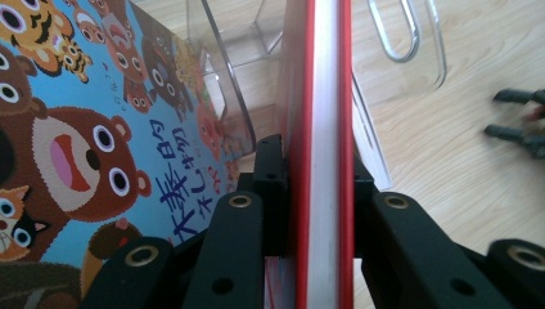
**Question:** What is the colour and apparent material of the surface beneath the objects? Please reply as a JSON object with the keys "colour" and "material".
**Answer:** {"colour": "light brown", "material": "wood or wood-effect"}

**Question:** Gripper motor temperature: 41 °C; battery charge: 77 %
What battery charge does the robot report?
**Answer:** The robot reports a battery charge of 77 %.

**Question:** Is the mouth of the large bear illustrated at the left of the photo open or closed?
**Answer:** Wide open.

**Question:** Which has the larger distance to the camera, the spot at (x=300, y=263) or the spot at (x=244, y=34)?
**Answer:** the spot at (x=244, y=34)

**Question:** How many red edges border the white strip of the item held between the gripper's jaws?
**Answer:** There are two red edges, one on either side of the white strip.

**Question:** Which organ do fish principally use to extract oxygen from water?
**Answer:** Fish principally use their gills to extract oxygen from water.

